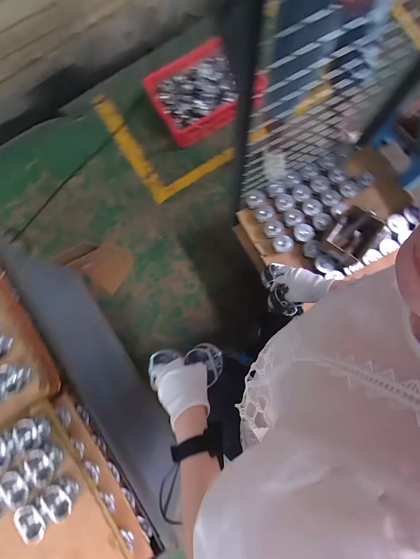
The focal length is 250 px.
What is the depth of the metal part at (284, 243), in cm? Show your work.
Opposite edges: (272, 243), (294, 243)
Physical span ≈ 9.1 cm
Apparent span = 294 - 272 = 22 px
Distance from the camera = focal length · physical span / apparent span = 250 · 9.1 / 22 = 103.4 cm
